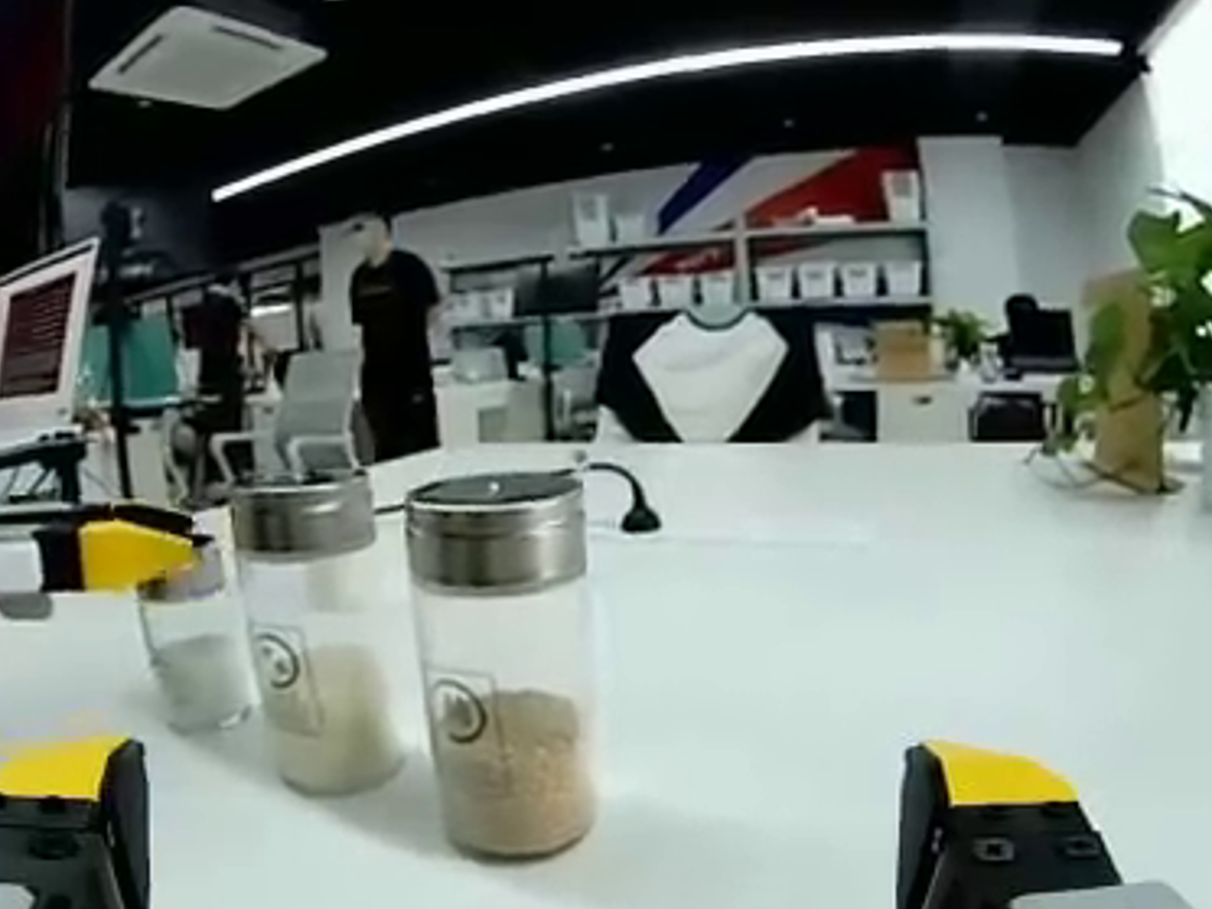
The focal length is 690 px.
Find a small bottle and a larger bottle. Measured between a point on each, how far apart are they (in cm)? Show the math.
Small bottle: at (190, 623), depth ≈ 27.7 cm
Larger bottle: at (506, 672), depth ≈ 19.2 cm
Difference in the image plane ≈ 14.6 cm
Depth difference = 27.7 - 19.2 = 8.5 cm
Distance = √(difference in the image plane² + depth difference²) = √(14.6² + 8.5²) = 16.9 cm
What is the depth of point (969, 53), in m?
3.336
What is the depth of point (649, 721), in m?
0.288
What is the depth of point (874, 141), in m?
4.423
